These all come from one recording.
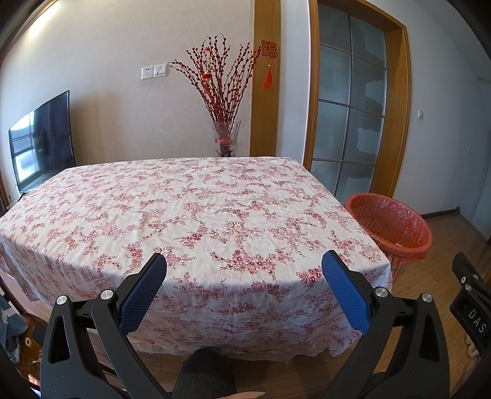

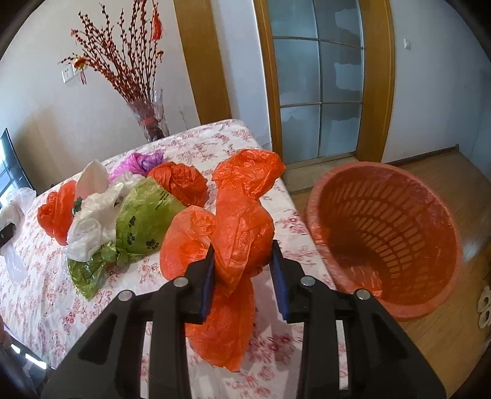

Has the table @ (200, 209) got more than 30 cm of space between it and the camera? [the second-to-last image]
Yes.
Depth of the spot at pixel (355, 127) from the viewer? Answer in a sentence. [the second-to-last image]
The distance between the lens and the spot at pixel (355, 127) is 139.7 cm.
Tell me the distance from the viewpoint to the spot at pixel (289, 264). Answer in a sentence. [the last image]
Along the camera's viewing axis, the spot at pixel (289, 264) is 9.1 cm out.
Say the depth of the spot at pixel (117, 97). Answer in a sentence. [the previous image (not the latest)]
The z-distance from the camera to the spot at pixel (117, 97) is 87.7 cm.
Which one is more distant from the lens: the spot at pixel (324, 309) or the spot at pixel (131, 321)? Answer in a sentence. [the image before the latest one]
For the spot at pixel (324, 309) versus the spot at pixel (131, 321), the deeper object is the spot at pixel (324, 309).
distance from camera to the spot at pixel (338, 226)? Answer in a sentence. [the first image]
The range from the camera to the spot at pixel (338, 226) is 34.0 cm.
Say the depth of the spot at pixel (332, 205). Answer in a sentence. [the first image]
The distance from the camera to the spot at pixel (332, 205) is 41.4 cm.
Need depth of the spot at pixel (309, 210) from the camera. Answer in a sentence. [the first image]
Measured from the camera, the spot at pixel (309, 210) is 39.1 cm away.
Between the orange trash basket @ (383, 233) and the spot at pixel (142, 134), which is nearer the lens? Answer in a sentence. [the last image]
Of the spot at pixel (142, 134) and the orange trash basket @ (383, 233), the shallower in depth is the orange trash basket @ (383, 233).
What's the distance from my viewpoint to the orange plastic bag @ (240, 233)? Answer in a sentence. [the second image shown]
The camera is separated from the orange plastic bag @ (240, 233) by 10.1 cm.
